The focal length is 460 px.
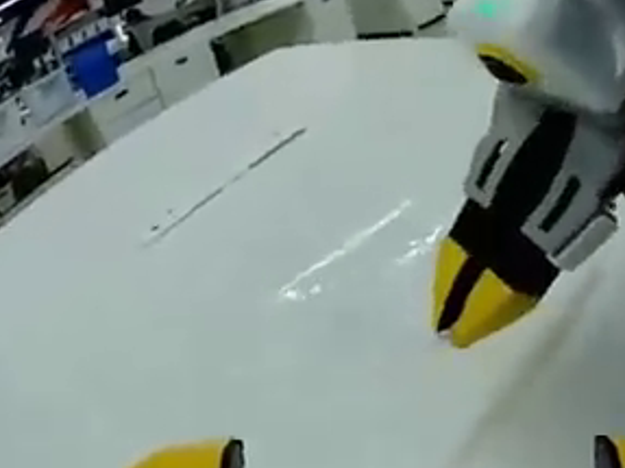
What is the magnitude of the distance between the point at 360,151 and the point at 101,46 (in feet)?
7.014

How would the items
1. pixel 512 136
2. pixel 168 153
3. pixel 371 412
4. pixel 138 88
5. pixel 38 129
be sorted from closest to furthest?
pixel 512 136 < pixel 371 412 < pixel 168 153 < pixel 38 129 < pixel 138 88

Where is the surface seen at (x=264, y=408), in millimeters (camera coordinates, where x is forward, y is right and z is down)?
(305, -37, 120)

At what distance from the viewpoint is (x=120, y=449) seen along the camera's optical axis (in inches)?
12.33

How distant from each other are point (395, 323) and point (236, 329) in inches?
5.37

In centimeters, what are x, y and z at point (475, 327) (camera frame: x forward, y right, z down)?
(20.6, 7.6, 4.5)

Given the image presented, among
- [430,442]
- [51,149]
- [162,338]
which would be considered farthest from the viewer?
[51,149]

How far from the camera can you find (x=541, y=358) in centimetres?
25.7

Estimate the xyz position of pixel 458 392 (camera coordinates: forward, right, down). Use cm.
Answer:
(26.2, 8.7, 9.9)

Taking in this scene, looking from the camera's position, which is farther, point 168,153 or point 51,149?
point 51,149

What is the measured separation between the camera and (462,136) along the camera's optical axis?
1.706 ft

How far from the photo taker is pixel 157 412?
1.094ft

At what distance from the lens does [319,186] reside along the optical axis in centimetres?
52.9

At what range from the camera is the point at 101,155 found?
1.014m

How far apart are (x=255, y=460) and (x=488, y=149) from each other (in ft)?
0.771

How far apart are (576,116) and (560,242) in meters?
0.064

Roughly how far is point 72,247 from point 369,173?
1.525ft

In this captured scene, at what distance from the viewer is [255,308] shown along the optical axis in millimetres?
395

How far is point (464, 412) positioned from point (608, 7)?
0.747ft

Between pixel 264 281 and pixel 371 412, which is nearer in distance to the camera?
pixel 371 412

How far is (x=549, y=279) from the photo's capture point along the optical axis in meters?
0.189

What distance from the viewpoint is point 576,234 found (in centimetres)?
16.9

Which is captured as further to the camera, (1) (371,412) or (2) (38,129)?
(2) (38,129)
